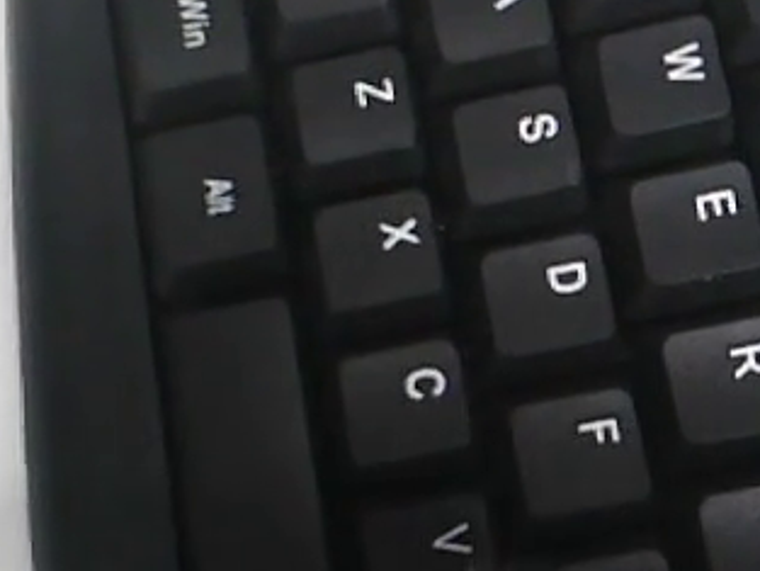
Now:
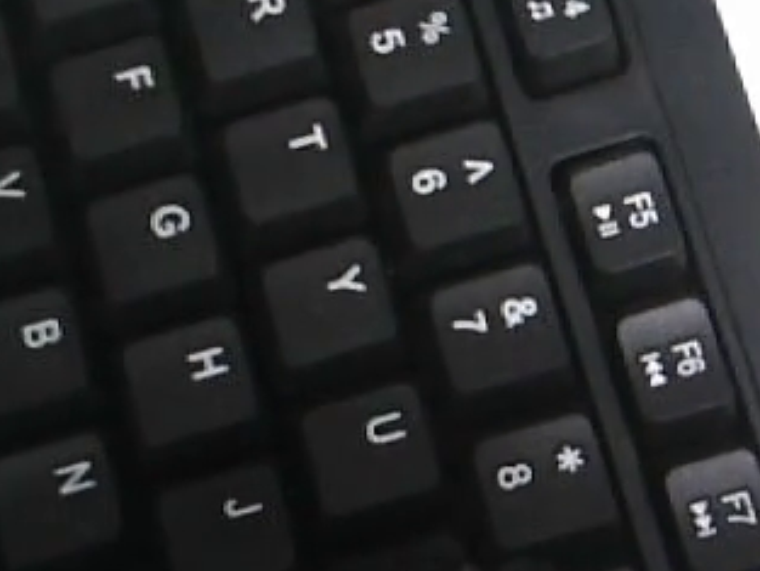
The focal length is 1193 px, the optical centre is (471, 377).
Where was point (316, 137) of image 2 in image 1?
out of view
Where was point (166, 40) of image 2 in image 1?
[631, 385]
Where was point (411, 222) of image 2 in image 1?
out of view
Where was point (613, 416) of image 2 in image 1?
out of view
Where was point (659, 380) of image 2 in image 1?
out of view
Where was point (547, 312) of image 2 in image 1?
out of view
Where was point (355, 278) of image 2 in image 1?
out of view
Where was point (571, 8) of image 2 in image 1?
out of view
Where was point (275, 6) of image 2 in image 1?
out of view
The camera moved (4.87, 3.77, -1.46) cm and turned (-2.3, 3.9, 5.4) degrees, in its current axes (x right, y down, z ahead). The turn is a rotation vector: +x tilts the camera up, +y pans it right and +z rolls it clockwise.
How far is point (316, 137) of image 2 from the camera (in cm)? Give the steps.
Match in image 1: out of view, so can't triangulate
Estimated depth ≈ 15.2 cm
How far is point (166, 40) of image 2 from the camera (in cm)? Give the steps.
Match in image 1: (631, 385)
Lens distortion: small
With the camera's turn undone = (631, 385) rotated by (2.3, -3.9, -5.4) degrees = (547, 326)
Parallax in x = 547 - 166 = 381 px
Pixels from centre = 547 - 471 = 76 px
Depth = (focal length · move right - pixels from centre · move ahead) / parallax = (1193 · 4.87 - 76 · (-1.46)) / 381 = (5809.91 - (-110.96)) / 381 = 5920.87 / 381 = 15.5 cm
